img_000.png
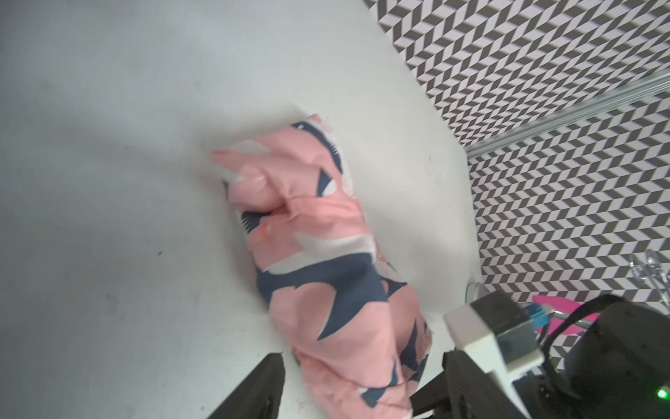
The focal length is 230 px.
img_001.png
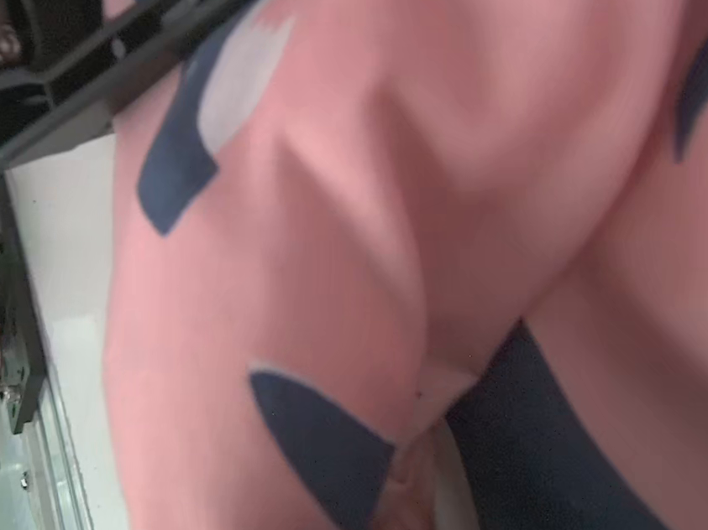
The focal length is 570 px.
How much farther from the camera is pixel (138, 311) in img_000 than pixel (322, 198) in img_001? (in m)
0.055 meters.

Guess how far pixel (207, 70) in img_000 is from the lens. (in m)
0.164 meters.

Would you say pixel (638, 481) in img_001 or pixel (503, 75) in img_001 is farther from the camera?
Pixel (638, 481) in img_001.

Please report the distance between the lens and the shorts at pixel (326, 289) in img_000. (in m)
0.142 meters.

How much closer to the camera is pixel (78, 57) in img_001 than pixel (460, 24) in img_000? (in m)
0.350 meters.

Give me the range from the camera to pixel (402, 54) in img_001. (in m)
0.061 meters.

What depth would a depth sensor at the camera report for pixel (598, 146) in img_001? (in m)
0.069 meters.

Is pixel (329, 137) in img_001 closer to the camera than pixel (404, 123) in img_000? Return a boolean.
True

